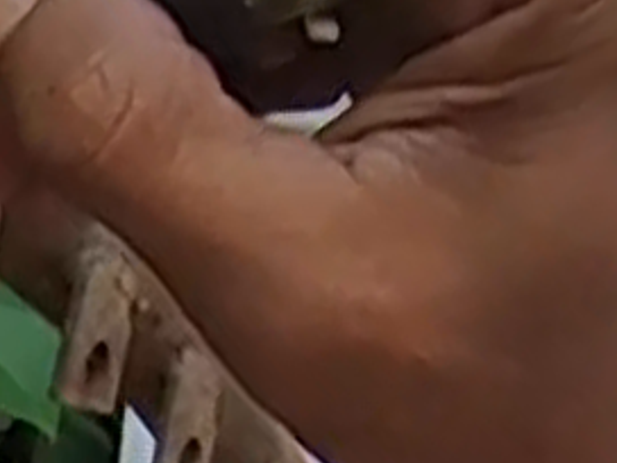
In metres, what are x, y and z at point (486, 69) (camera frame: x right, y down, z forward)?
(0.019, -0.018, 0.195)

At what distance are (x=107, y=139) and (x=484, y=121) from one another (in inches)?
1.65

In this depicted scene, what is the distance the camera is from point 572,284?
200 mm

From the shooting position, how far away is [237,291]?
0.648 feet

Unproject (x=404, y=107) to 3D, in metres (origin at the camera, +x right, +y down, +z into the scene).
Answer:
(0.011, -0.014, 0.202)

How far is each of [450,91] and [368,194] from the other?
0.014 meters

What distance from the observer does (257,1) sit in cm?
19.8

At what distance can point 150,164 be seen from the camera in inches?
7.63

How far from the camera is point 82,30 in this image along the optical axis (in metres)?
0.196

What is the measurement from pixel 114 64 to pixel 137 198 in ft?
0.049

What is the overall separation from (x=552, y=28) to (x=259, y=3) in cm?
3.2

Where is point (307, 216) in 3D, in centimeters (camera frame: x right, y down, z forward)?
(0.0, -0.2, 19.8)

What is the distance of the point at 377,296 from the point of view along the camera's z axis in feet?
0.649

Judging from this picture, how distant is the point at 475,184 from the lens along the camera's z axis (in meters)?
0.200

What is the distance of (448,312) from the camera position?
7.86 inches

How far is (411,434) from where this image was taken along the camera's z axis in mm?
207

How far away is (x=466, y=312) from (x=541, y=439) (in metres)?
0.020

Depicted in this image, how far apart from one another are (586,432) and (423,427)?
0.020 m
